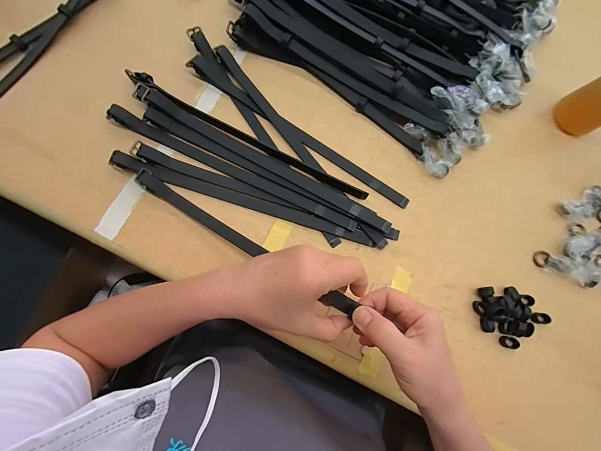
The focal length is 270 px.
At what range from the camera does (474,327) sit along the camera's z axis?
35.7 centimetres

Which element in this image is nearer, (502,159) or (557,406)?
(557,406)

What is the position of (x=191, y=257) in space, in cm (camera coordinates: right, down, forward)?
(-13.7, 4.1, 35.0)

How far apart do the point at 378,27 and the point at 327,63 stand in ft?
0.323

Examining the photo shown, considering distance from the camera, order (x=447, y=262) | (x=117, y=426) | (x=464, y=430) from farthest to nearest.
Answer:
(x=447, y=262), (x=464, y=430), (x=117, y=426)

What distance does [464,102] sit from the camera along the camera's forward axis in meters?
0.386

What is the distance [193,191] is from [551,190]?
0.522 metres

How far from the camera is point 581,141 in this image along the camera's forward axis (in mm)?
427

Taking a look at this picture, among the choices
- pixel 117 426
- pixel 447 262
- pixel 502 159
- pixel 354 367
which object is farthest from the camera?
pixel 502 159

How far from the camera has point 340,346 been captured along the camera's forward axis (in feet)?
1.110

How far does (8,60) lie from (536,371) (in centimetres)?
82.8

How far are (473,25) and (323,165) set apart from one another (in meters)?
0.333

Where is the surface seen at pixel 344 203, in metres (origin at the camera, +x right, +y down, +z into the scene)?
(0.060, -0.030, 0.373)

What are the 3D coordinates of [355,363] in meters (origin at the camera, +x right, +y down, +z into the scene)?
(0.069, 0.171, 0.335)

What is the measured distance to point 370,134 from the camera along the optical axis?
411 millimetres

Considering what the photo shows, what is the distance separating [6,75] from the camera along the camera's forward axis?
0.392 meters

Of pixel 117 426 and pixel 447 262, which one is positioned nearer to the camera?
pixel 117 426

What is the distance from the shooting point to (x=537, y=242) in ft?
1.272

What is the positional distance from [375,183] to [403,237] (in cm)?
8.6

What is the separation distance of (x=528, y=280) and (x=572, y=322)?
75 mm

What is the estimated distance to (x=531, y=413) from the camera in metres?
0.335

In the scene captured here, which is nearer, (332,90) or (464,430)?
(464,430)

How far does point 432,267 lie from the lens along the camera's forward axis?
0.374 m
